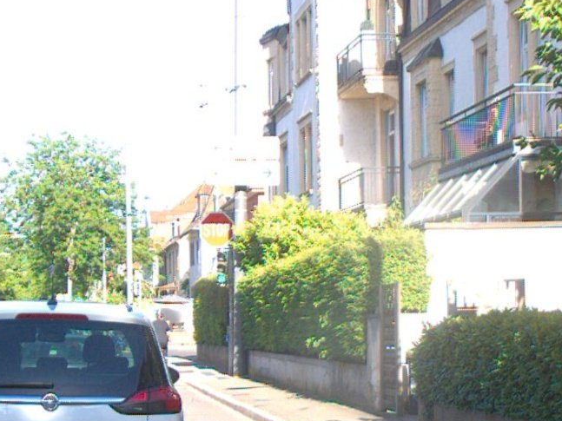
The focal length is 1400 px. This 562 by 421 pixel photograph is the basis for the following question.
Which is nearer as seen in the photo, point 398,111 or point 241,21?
point 241,21

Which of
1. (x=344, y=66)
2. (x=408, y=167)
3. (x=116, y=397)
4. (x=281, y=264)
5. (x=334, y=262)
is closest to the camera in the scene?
(x=116, y=397)

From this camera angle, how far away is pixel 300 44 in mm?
46070

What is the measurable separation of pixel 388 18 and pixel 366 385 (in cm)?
2190

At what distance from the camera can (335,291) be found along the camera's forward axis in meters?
23.7

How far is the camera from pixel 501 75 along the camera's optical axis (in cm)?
3005

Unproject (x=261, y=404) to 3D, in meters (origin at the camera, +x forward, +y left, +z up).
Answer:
(23.74, 0.33, -3.14)

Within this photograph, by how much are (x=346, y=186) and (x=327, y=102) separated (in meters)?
2.47

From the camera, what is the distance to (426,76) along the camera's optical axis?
3633 centimetres

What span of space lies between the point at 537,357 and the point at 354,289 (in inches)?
317

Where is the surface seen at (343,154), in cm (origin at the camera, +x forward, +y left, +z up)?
(4296, -187, 161)

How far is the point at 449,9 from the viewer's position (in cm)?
3505

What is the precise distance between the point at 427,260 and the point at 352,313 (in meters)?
1.55

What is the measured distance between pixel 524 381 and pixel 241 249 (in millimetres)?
20036

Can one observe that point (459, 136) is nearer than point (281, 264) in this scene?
No

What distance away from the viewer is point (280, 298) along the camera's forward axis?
29195mm

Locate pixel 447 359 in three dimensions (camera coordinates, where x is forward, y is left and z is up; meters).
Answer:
(17.31, -2.04, -1.75)

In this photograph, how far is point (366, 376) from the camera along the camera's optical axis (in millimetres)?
22226

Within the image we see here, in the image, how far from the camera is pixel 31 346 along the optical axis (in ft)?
27.2

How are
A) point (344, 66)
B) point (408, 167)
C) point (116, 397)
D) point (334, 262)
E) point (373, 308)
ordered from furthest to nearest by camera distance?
point (344, 66), point (408, 167), point (334, 262), point (373, 308), point (116, 397)

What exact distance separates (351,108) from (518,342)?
28810 mm

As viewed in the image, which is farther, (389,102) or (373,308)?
(389,102)

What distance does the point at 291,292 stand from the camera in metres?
28.0
